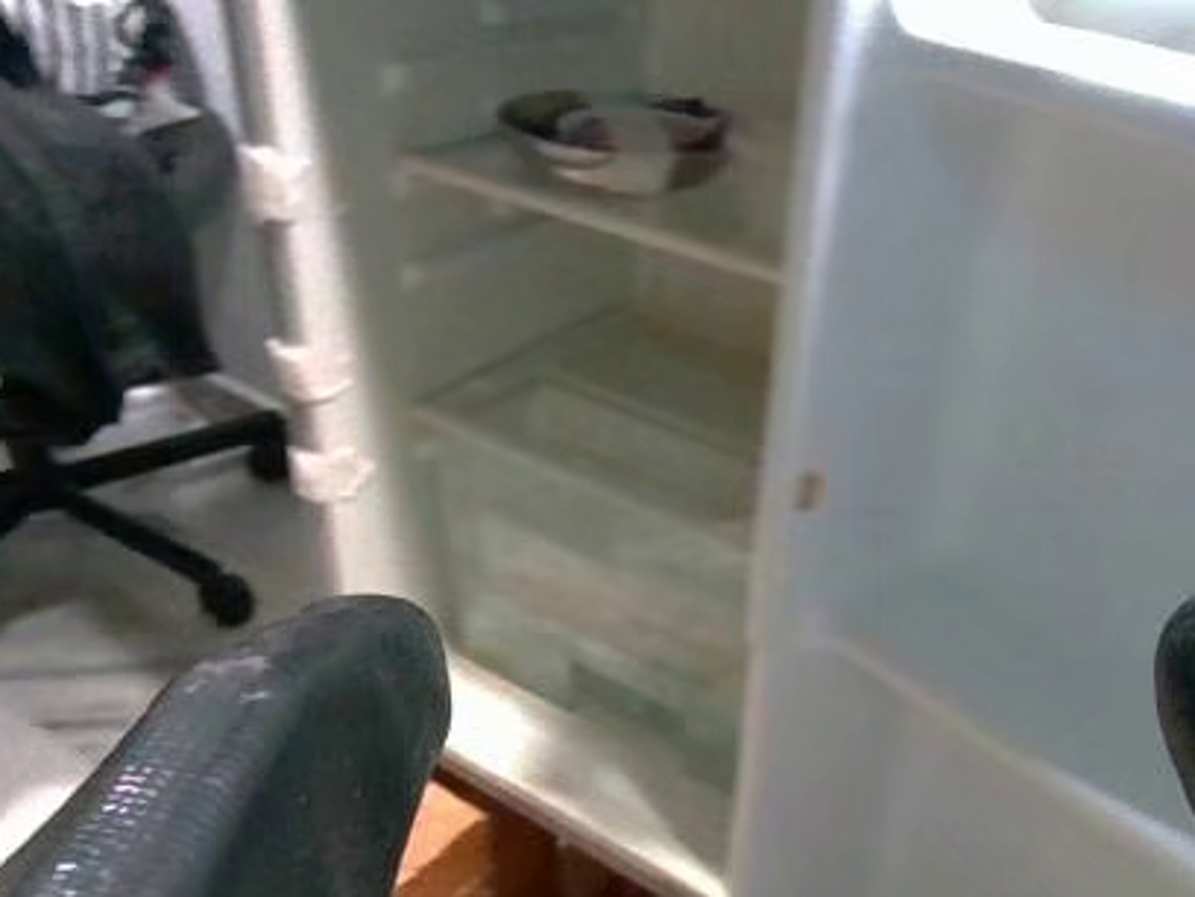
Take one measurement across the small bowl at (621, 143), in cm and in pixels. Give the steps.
Actual size ≈ 13.6 cm
Opposite edges: (510, 140), (723, 147)
Size in the image = √((723 − 510)² + (147 − 140)²) = 213 px
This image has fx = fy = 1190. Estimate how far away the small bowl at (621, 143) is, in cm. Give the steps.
Distance = focal length × actual size ÷ size in the image = 1190 × 13.6 ÷ 213 = 76.0 cm
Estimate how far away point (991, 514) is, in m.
0.443
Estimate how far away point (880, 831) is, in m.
0.547
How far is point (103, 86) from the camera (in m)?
1.238
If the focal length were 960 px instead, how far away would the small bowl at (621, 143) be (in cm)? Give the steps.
Distance = focal length × actual size ÷ size in the image = 960 × 13.6 ÷ 213 = 61.3 cm
